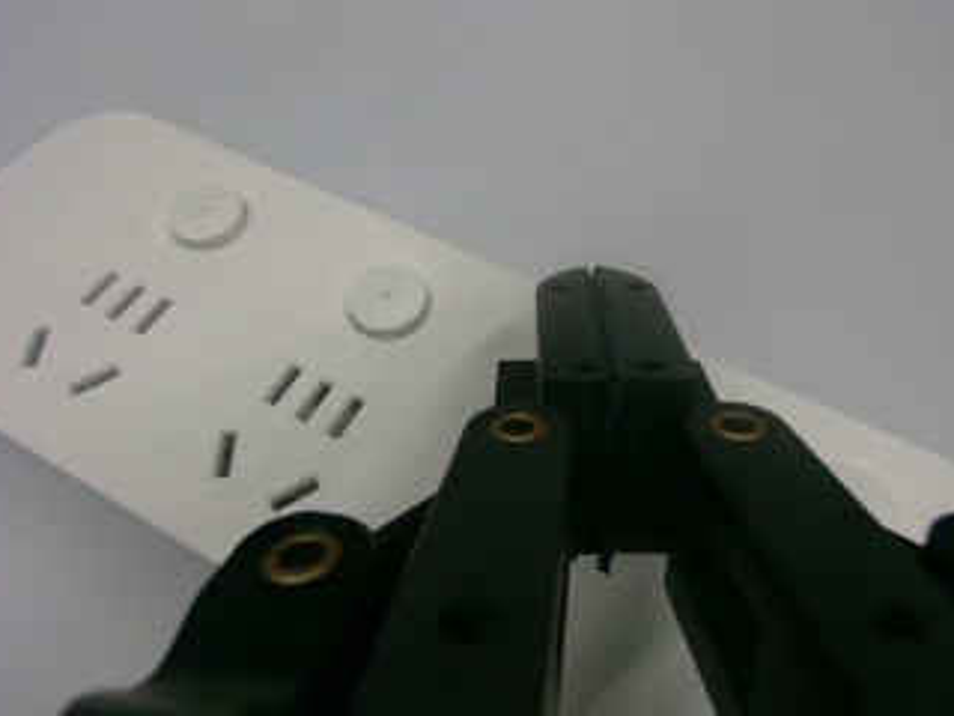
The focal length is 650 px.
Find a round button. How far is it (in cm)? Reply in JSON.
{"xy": [389, 299], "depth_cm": 11.8}
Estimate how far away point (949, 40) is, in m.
0.209
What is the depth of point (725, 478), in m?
0.069
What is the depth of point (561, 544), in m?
0.062
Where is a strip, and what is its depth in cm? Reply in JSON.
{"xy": [46, 243], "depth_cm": 12.5}
